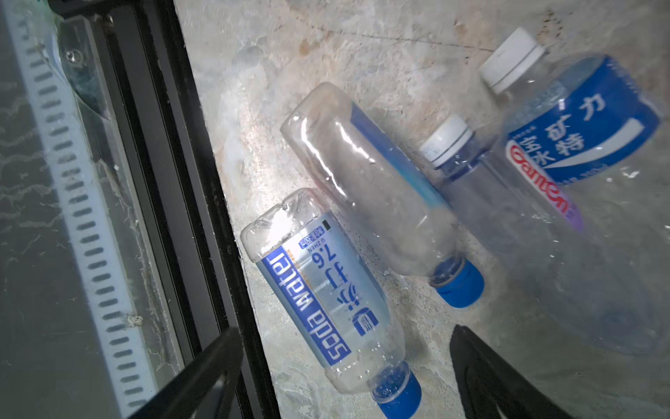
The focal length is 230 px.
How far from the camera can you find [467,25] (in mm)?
184

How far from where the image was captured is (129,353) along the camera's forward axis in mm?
207

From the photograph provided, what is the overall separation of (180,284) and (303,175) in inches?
5.60

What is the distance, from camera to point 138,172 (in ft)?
0.658

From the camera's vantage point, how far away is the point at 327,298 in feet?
0.461

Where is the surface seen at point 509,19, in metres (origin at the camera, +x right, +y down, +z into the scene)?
(0.127, -0.135, 0.182)

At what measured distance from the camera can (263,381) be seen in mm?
210

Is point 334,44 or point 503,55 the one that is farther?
point 334,44

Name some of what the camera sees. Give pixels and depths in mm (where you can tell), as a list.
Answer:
- soda-water bottle (323, 301)
- red-lettered bottle (508, 203): 145 mm
- blue-labelled bottle (580, 119): 128 mm
- plain bottle (370, 189): 141 mm

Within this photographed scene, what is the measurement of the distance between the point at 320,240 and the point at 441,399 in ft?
0.583

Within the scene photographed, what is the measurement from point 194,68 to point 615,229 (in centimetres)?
31.7

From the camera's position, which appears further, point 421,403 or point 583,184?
point 421,403

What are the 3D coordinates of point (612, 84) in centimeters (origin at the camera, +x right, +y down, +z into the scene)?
(14.0, -6.0, 12.3)

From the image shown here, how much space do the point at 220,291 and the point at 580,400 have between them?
1.032ft

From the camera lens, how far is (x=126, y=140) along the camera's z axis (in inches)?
7.83

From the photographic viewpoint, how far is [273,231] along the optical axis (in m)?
0.140

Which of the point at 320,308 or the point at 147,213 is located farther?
the point at 147,213

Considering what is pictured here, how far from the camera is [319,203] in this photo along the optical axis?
14.6cm
